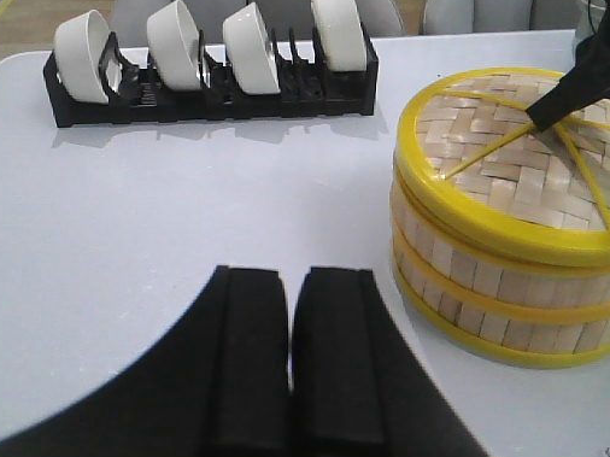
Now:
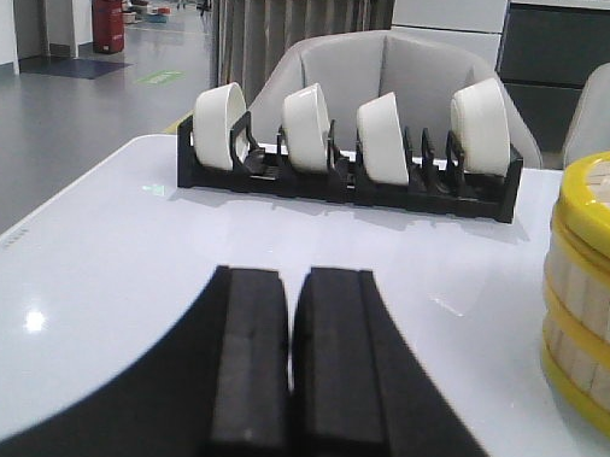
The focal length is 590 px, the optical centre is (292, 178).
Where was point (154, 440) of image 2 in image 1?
on the gripper
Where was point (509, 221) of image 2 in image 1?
[371, 113]
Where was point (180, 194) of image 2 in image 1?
[62, 137]
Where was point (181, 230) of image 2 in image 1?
[73, 184]
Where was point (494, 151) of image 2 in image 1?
[353, 52]
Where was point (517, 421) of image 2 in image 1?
hidden
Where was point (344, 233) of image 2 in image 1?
[227, 156]
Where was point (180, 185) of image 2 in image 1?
[59, 125]
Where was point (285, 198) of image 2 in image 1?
[167, 123]
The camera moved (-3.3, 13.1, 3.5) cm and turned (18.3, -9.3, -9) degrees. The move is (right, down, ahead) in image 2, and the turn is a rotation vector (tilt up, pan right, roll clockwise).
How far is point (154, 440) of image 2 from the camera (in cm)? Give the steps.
In image 1: it moves with the camera, so can't triangulate
Estimated depth ~ 6.8 cm
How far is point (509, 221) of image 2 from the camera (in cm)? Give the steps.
In image 1: (371, 113)
Lens distortion: small
With the camera's turn undone = (371, 113) rotated by (-18.3, 9.3, 9) degrees = (469, 326)
Disparity in y = 326 - 221 = 105 px
Pixels from centre = 326 - 178 = 148 px
Depth = (focal length * move down - pixels from centre * move ahead) / disparity = (590 * 13.1 - 148 * 3.5) / 105 = (7729 - 518) / 105 = 7211 / 105 = 68.7 cm
